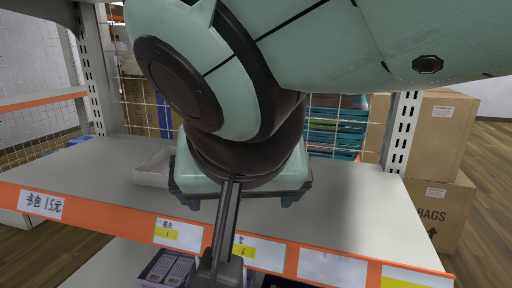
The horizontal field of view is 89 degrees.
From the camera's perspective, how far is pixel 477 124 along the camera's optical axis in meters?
4.158

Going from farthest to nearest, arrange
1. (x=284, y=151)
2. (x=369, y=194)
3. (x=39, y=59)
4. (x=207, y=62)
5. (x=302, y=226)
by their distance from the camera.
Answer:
1. (x=39, y=59)
2. (x=369, y=194)
3. (x=302, y=226)
4. (x=284, y=151)
5. (x=207, y=62)

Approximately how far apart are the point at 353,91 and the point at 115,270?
797 mm

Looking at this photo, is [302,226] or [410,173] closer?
[302,226]

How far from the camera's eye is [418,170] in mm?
1447

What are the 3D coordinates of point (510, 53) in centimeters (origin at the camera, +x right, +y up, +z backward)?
(3.3, 1.2, -3.4)

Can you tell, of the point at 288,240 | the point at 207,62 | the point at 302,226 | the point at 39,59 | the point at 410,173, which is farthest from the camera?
the point at 39,59

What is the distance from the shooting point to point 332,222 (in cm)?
36.2

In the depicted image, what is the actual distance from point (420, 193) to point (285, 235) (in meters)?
1.467

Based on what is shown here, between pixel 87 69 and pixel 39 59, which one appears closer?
pixel 87 69

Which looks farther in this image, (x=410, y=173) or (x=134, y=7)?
(x=410, y=173)

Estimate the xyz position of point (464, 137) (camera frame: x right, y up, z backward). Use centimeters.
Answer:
(106.7, 3.3, -133.4)

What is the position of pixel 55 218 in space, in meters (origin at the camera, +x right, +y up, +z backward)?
(-0.320, -0.119, -0.416)

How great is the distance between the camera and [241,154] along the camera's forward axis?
0.118m

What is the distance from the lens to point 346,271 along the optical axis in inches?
11.98

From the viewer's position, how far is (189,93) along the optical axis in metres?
0.079

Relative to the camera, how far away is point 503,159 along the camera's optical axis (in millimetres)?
2877

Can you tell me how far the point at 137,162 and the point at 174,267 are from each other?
0.957 feet

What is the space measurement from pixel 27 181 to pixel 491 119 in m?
5.791

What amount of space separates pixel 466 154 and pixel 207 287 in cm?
376.9

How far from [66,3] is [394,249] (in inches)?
30.00

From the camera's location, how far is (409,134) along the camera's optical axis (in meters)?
0.473

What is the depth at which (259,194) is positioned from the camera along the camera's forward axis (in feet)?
0.698
